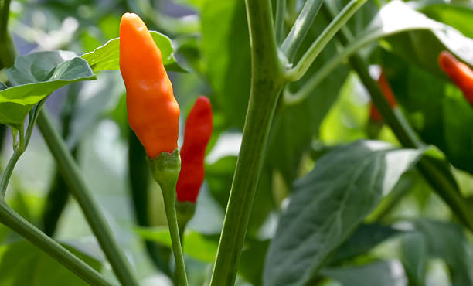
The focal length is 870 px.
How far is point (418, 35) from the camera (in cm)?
32.5
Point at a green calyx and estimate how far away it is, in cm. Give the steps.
Location: (166, 169)
Endpoints: (165, 191), (166, 152)
Apparent size = √((166 − 165)² + (191 − 152)²) = 39 px
Physical size ≈ 1.1 cm
Distance = focal length × physical size / apparent size = 870 × 1.1 / 39 = 24.5 cm
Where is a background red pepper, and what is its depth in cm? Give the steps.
Location: (195, 150)
Endpoints: (185, 201), (203, 96)
Apparent size = √((203 − 185)² + (201 − 96)²) = 107 px
Physical size ≈ 3.5 cm
Distance = focal length × physical size / apparent size = 870 × 3.5 / 107 = 28.5 cm
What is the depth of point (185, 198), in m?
0.286
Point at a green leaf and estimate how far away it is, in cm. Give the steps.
Location: (113, 54)
Endpoints: (81, 56), (173, 52)
Apparent size = √((173 − 81)² + (56 − 52)²) = 92 px
Physical size ≈ 2.7 cm
Distance = focal length × physical size / apparent size = 870 × 2.7 / 92 = 25.5 cm
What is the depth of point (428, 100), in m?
0.368
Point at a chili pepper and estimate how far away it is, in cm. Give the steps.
Location: (148, 89)
Endpoints: (129, 13), (163, 151)
Apparent size = √((163 − 129)² + (151 − 13)²) = 142 px
Physical size ≈ 4.0 cm
Distance = focal length × physical size / apparent size = 870 × 4.0 / 142 = 24.5 cm
